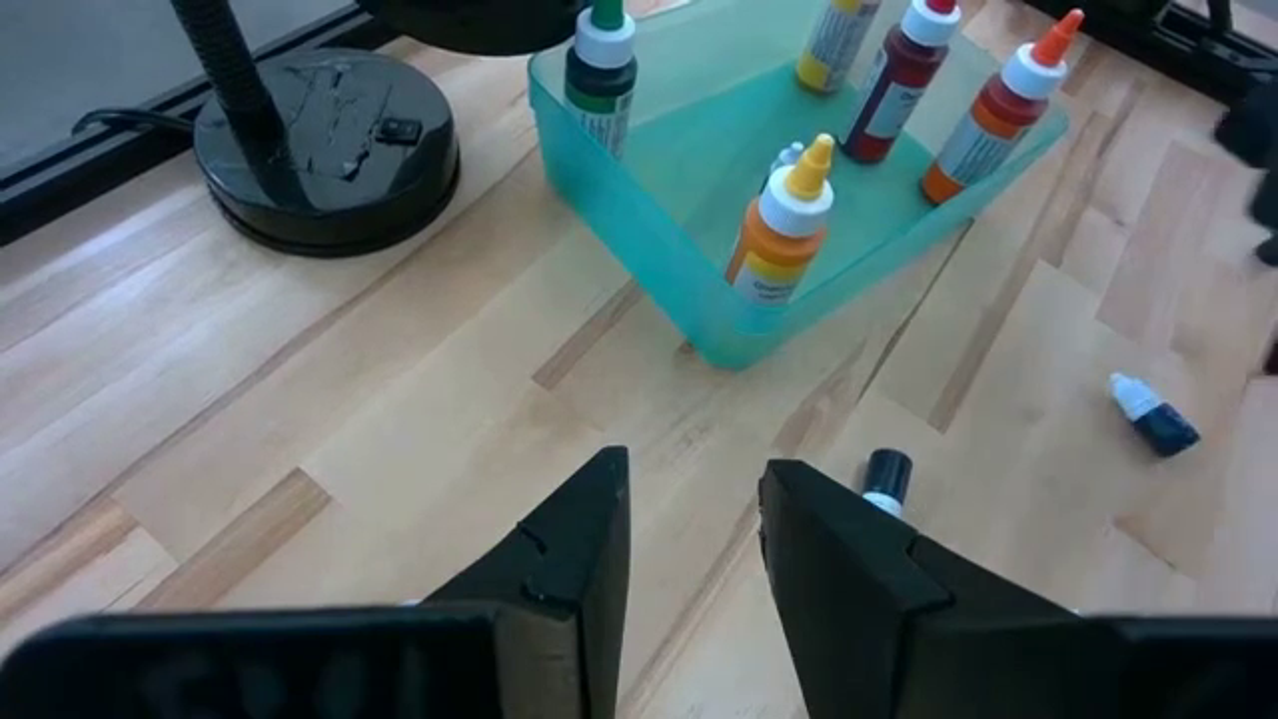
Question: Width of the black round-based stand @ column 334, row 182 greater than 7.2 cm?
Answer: yes

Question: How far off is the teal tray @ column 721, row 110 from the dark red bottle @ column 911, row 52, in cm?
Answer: 12

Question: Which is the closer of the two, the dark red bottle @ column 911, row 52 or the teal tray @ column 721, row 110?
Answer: dark red bottle

